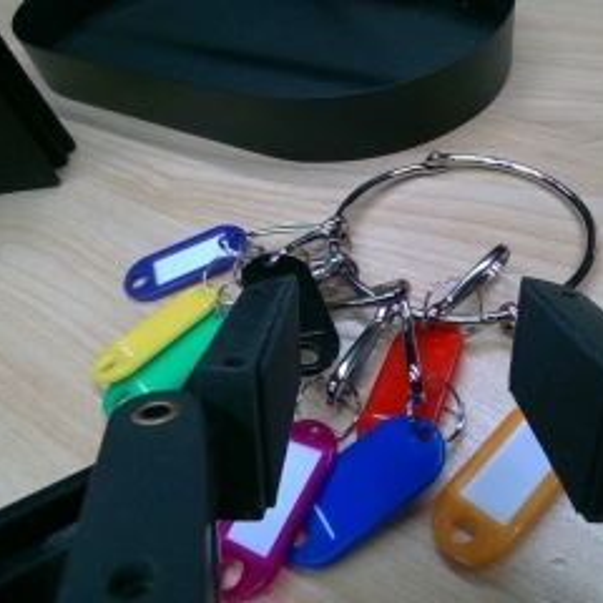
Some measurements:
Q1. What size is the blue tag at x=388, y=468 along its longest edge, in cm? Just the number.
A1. 4.0

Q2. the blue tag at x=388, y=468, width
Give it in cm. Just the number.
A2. 1.8

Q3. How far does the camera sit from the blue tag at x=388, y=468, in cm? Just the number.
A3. 13.1

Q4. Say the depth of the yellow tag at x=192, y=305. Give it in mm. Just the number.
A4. 176

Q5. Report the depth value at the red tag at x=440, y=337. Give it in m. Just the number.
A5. 0.156

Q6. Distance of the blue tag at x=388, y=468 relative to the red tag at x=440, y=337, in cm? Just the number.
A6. 4.2

